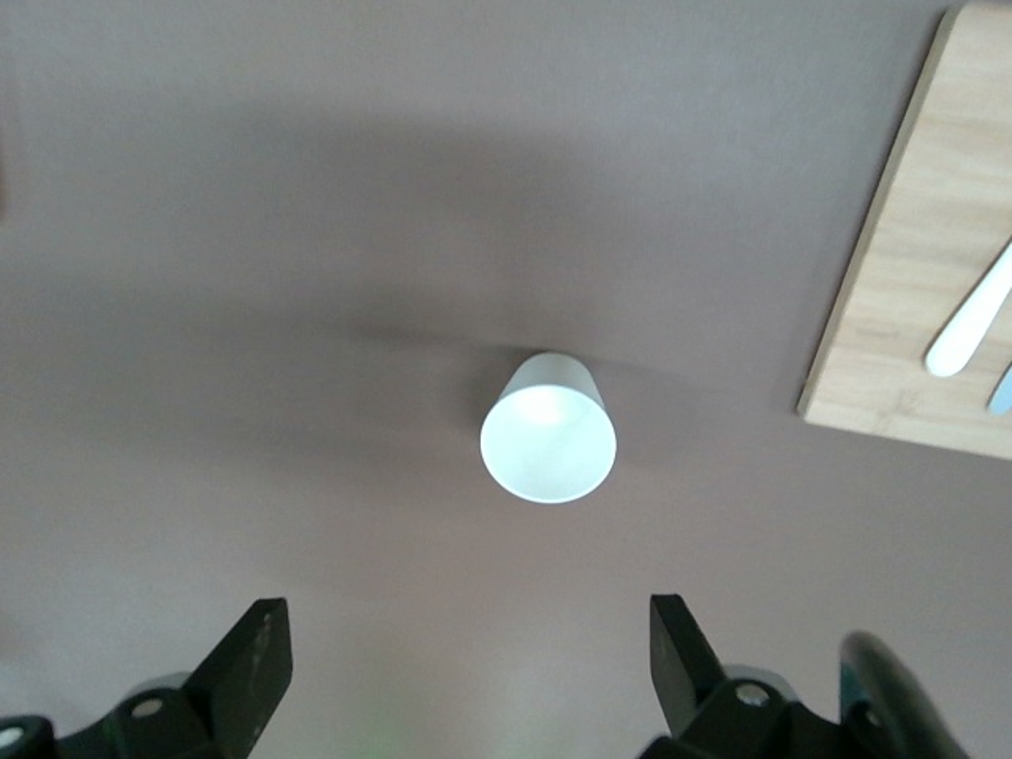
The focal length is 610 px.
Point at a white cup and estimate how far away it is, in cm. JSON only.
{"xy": [563, 457], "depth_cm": 37.6}
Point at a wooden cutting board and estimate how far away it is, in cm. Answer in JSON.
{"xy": [936, 230], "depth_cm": 34.6}
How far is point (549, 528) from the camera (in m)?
0.463
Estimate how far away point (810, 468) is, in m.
0.422
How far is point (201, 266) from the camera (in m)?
0.410
